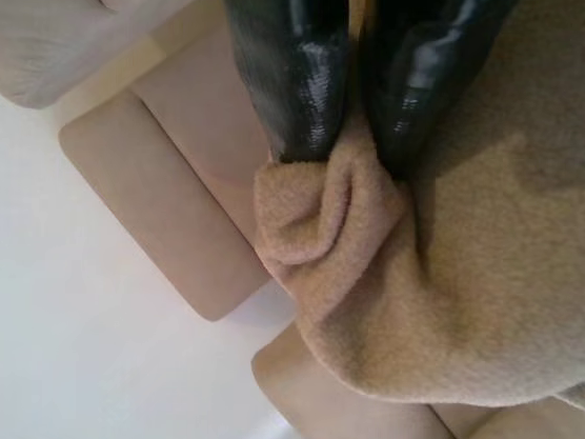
(1) please estimate depth for point (342, 160)
Solution: about 0.075 meters
(2) Tell me how far into the scene point (420, 170) sits, measured from the camera.
Solution: about 0.085 meters
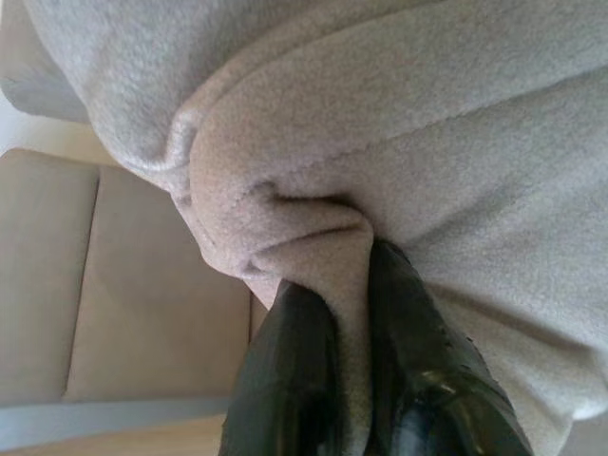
(3) please estimate depth for point (431, 313)
Solution: about 0.063 meters
(4) Tell me how far into the scene point (502, 107) sits, measured from the camera.
Solution: about 0.068 meters
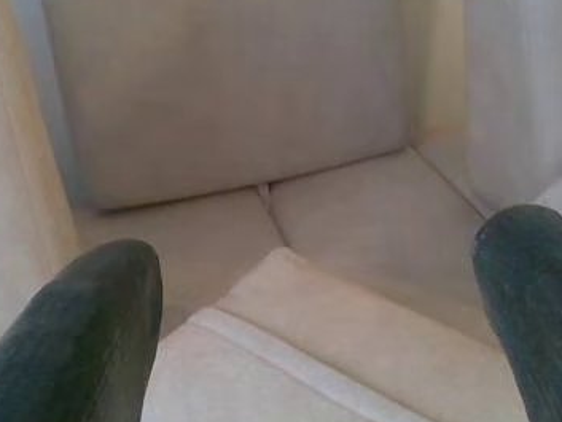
(5) please estimate depth for point (502, 26)
Solution: about 0.792 meters
(6) Tell me how far into the scene point (312, 336) sits, measured from the camera.
Solution: about 0.555 meters
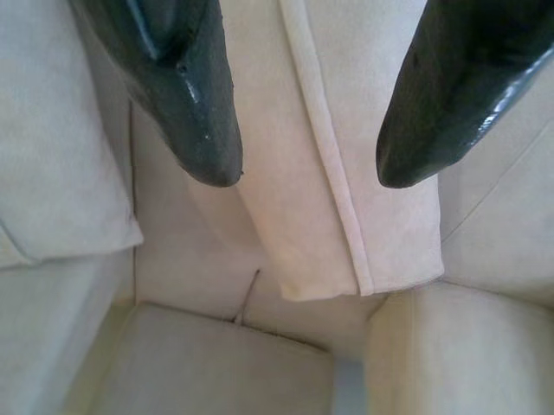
(7) please estimate depth for point (443, 244)
Solution: about 0.627 meters
(8) Tell me how far into the scene point (283, 67) sits, measured from the camera.
Solution: about 0.346 meters
